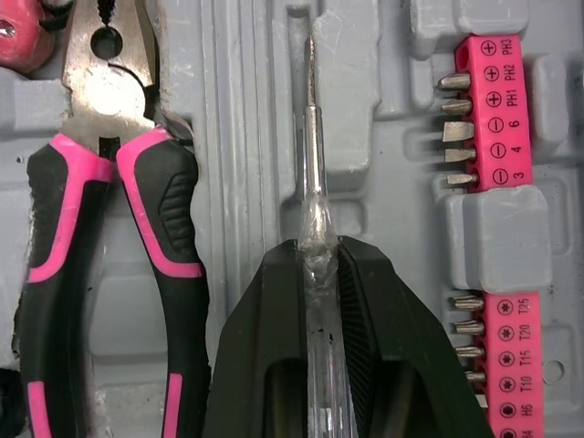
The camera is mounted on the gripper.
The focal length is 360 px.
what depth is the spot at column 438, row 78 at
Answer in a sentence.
It's 113 millimeters away.

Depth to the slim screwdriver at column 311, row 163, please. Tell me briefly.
About 105 millimeters.

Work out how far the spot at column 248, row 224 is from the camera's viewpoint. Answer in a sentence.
I'd estimate 107 millimeters.

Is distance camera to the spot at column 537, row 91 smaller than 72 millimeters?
Nope.

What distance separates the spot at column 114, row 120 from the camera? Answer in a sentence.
That's 106 millimeters.

